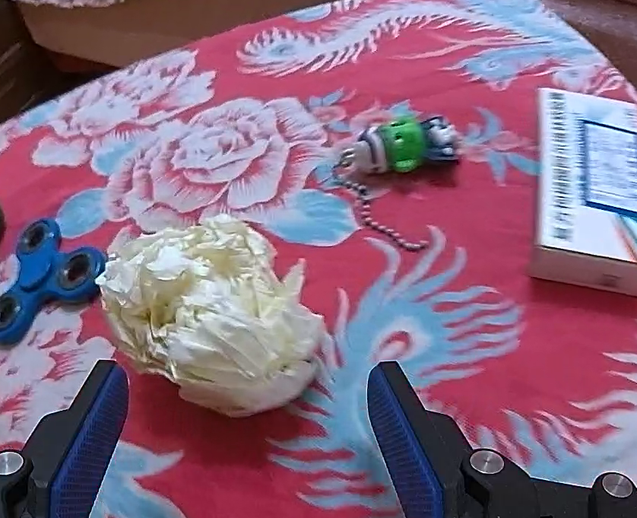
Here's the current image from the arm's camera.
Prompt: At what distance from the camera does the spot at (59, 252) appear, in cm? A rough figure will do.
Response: 20 cm

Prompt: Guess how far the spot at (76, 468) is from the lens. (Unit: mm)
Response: 76 mm

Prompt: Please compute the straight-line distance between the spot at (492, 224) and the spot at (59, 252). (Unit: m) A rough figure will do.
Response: 0.20 m

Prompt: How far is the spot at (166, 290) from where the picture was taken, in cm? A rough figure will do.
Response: 13 cm

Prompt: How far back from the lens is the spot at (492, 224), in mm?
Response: 173 mm

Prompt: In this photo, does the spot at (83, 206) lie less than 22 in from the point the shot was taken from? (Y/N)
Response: Y

